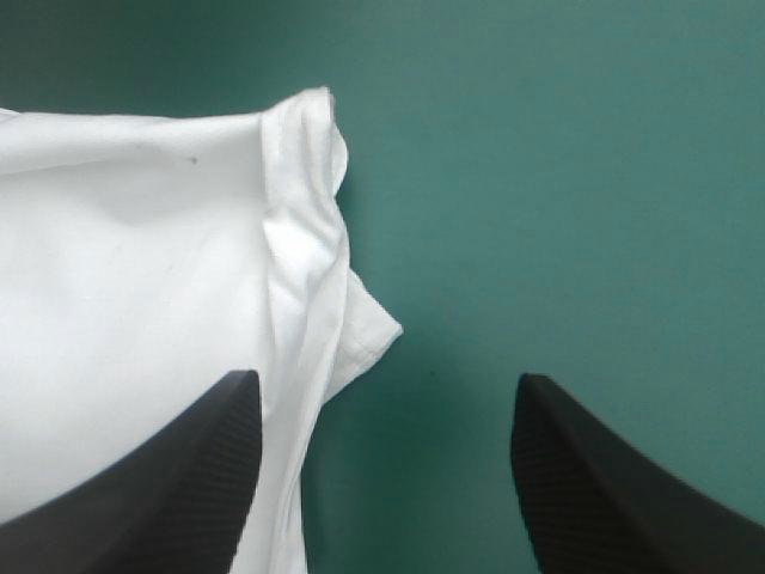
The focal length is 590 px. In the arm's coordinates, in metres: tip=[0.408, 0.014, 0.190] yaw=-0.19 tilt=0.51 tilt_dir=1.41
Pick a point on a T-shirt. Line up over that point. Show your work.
T-shirt: at (173, 250)
Going straight down, the gripper lands at: (386, 381)
Gap right in the picture ≈ -0.085 m
Gap up in the picture ≈ 0.050 m
Picture right, in the arm's axes = (cos(yaw), sin(yaw)) = (cos(-0.19), sin(-0.19)) = (0.982, -0.189)
Picture up, in the arm's axes = (-sin(yaw), cos(yaw)) = (0.189, 0.982)
Move = gap right * picture right + gap up * picture up = -0.085 * (0.982, -0.189) + 0.050 * (0.189, 0.982) = (-0.074, 0.065) m
Target = tip + move = (0.408, 0.014) + (-0.074, 0.065) = (0.334, 0.079) m
Length of the move = sqrt((-0.074)^2 + 0.065^2) = 0.098 m
Already lined up (within 0.02 m)? 0.098 >= 0.02, so no
